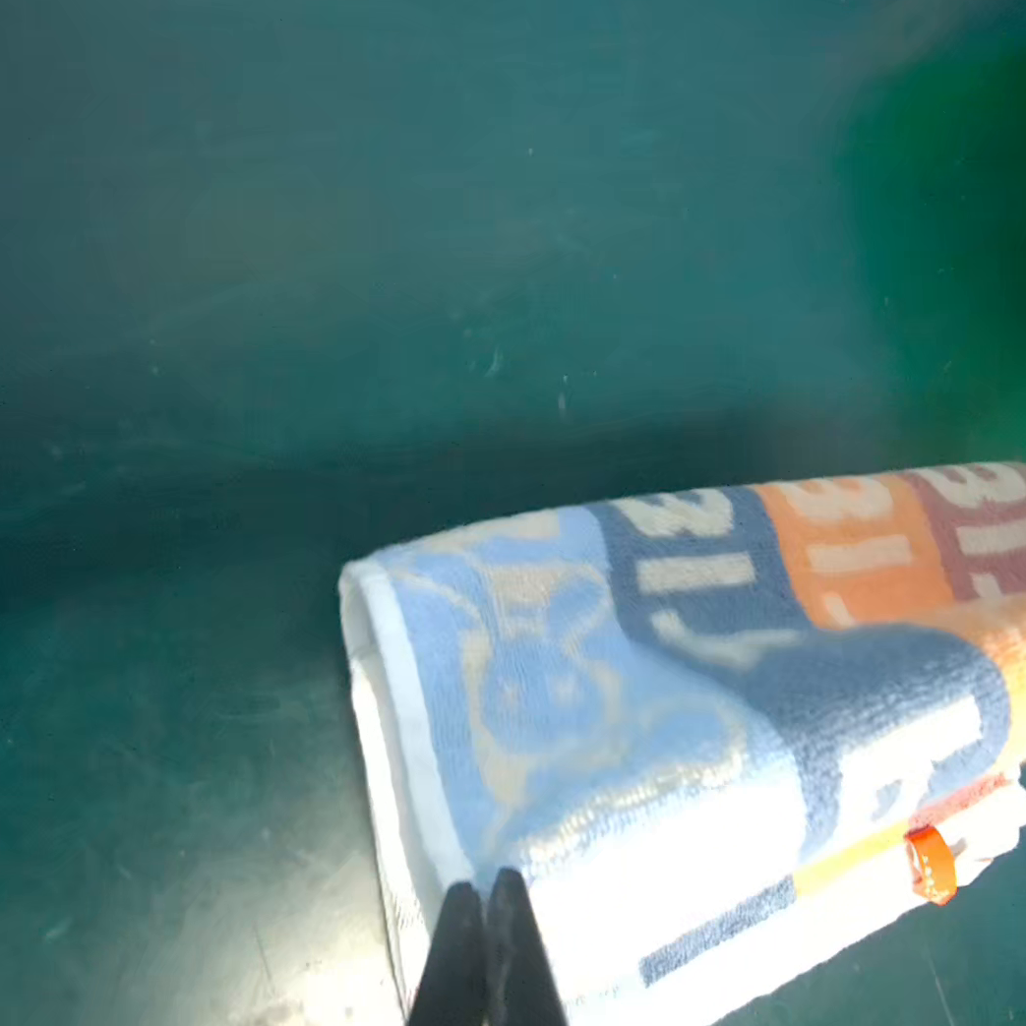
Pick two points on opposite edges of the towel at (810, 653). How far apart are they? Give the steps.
True size ≈ 12.5 cm
Endpoints: (785, 483), (854, 940)
Size in pixels = √((854 − 785)² + (940 − 483)²) = 462 px
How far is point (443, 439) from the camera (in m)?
0.179
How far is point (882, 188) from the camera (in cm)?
24.5
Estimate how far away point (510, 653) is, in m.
0.141
